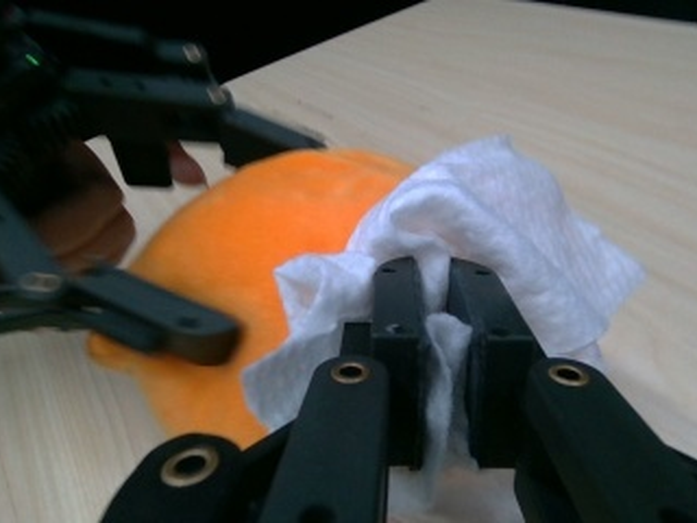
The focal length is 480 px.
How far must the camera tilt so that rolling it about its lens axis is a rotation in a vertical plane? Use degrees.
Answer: 41
